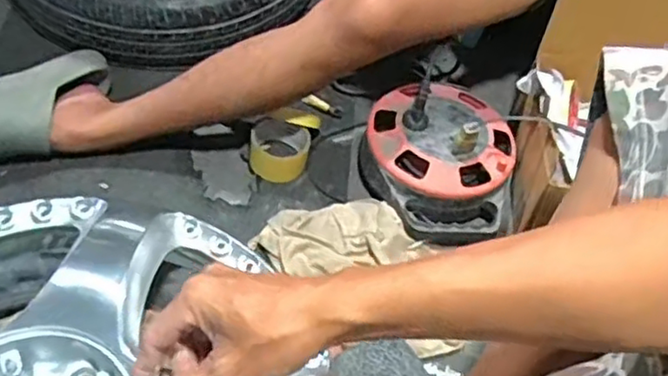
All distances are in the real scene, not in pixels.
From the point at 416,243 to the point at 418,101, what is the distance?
0.198 meters

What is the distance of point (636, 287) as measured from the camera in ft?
1.131

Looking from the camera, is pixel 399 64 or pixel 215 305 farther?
pixel 399 64

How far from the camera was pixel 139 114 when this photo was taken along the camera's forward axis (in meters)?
0.904

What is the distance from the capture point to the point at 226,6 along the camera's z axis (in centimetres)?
102.0

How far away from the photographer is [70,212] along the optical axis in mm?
600

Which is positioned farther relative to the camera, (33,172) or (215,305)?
(33,172)

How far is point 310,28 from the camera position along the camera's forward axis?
775 millimetres

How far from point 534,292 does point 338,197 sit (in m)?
0.589

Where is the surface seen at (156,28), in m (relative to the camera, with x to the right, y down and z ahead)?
(-0.269, -0.243, 1.005)

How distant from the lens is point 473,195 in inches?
33.87

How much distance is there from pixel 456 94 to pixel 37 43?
2.264 feet

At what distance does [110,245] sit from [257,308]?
27.6 cm

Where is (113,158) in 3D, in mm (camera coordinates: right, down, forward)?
(-313, -41, 937)

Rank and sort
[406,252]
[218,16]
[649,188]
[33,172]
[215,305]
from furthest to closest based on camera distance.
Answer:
[218,16], [33,172], [406,252], [649,188], [215,305]

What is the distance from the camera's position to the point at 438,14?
83.1 centimetres

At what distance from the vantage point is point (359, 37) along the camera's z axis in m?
0.781

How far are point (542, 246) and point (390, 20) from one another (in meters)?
0.483

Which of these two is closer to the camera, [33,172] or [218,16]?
[33,172]

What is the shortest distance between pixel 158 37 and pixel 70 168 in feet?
0.798

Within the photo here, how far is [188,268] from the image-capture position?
0.641 metres

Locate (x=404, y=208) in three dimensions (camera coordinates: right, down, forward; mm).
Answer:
(93, 27, 867)

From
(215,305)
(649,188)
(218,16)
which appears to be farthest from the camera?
(218,16)
